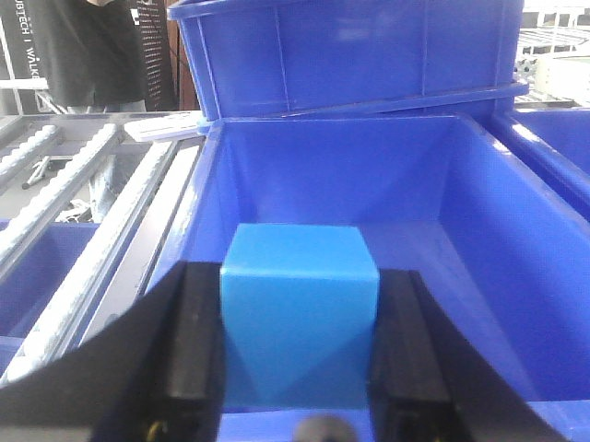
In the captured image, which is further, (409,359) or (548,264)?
(548,264)

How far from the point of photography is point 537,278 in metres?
0.429

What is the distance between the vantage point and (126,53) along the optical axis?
1.417 meters

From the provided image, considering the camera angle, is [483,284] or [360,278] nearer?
[360,278]

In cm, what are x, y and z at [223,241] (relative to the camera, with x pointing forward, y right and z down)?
(53.1, -7.0, 4.8)

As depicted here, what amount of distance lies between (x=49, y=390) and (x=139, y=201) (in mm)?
762

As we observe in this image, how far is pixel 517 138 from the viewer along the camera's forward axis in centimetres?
55.5

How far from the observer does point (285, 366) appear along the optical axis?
104 millimetres

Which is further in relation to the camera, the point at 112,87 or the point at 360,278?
the point at 112,87

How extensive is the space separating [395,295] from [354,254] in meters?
0.013

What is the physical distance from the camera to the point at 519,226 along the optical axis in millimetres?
462

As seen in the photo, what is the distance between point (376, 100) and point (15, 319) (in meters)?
0.856

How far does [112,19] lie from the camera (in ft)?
4.436

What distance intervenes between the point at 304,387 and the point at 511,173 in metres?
0.442

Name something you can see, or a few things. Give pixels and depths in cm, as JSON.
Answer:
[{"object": "blue block", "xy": [300, 304], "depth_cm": 9.8}]

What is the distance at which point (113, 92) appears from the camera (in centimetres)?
140.4

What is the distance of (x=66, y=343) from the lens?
530 mm

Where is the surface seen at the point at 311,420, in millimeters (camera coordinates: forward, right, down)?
(196, 12, 94)
